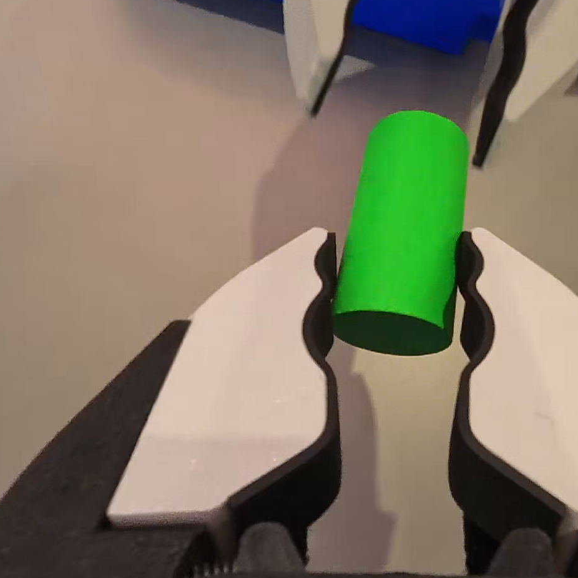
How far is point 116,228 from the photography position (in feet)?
1.081

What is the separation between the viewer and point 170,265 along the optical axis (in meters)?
0.320

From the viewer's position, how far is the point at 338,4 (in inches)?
4.90

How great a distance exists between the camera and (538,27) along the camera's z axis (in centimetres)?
11.8

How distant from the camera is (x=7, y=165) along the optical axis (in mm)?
347

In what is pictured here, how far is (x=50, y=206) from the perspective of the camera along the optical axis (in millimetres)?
337

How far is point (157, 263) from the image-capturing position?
12.65 inches

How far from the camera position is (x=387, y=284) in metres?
0.112

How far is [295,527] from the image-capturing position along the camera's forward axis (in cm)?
7.7
